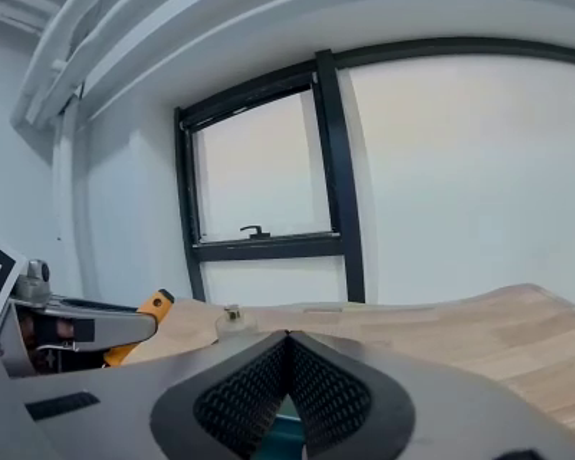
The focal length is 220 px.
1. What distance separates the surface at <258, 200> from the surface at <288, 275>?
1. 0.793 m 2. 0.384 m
2
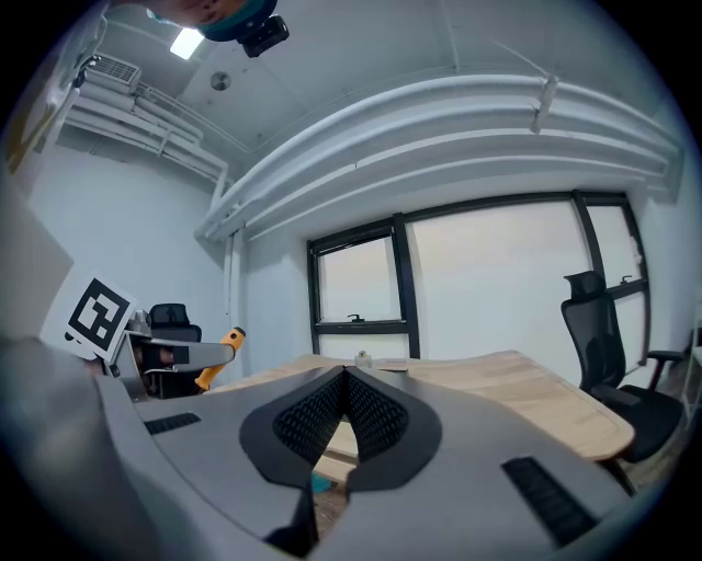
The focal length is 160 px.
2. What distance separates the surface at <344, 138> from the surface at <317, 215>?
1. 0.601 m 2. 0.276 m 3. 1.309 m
1
